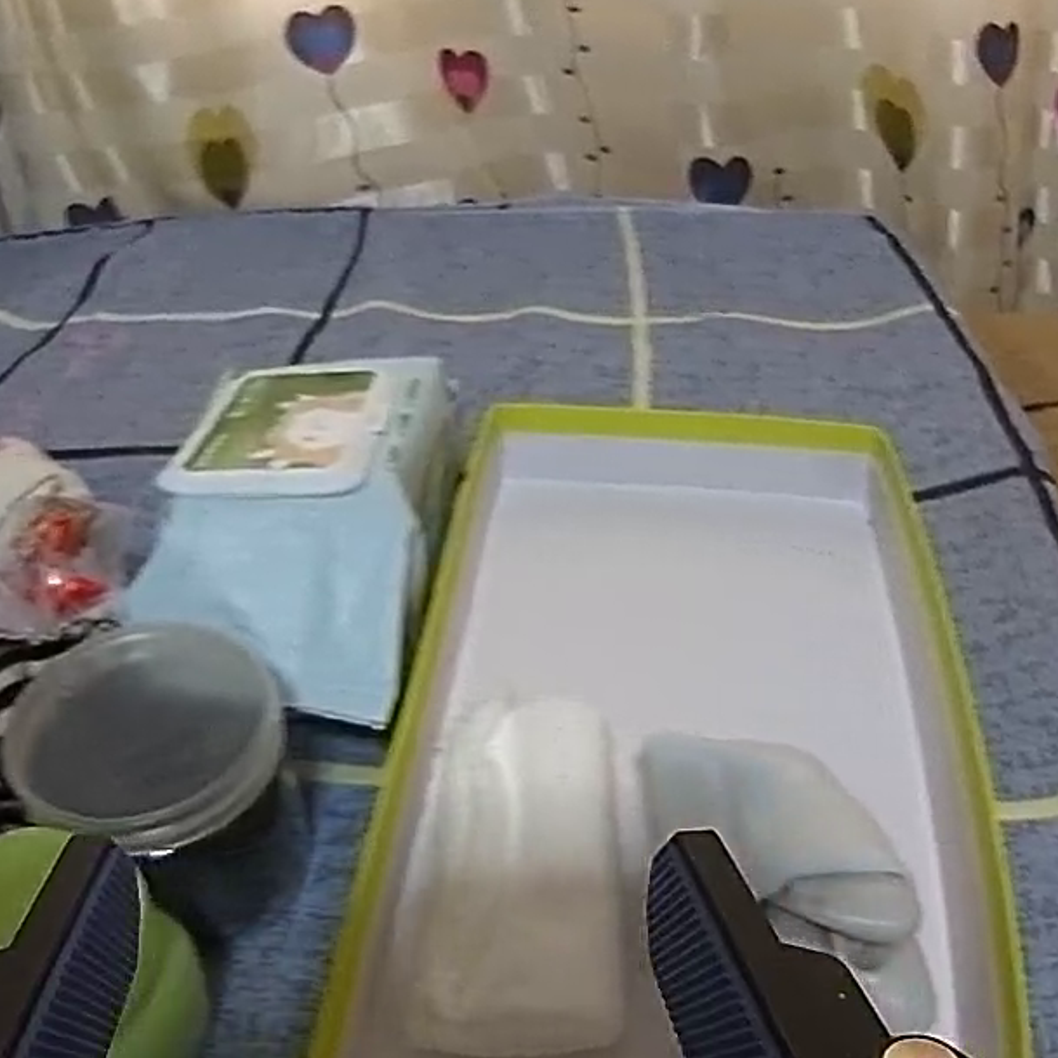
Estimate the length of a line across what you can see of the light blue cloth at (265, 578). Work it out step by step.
Actual size ≈ 7.7 cm
Endpoints: (151, 556), (411, 608)
Apparent size = √((411 − 151)² + (608 − 556)²) = 265 px
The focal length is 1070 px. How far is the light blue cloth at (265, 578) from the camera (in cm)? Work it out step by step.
Distance = focal length × actual size / apparent size = 1070 × 7.7 / 265 = 31.1 cm
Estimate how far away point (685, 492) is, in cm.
40.0
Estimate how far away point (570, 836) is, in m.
0.257
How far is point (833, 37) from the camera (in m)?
0.624
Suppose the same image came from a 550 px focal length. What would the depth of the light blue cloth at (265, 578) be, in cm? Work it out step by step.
Distance = focal length × actual size / apparent size = 550 × 7.7 / 265 = 16.0 cm
